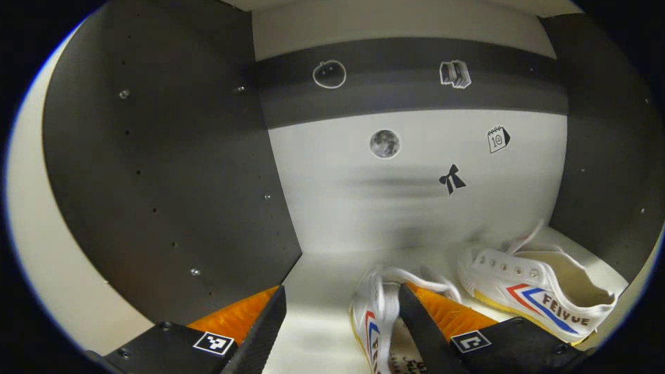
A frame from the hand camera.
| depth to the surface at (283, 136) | 29 cm |
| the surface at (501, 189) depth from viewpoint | 26 cm |
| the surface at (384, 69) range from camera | 24 cm |
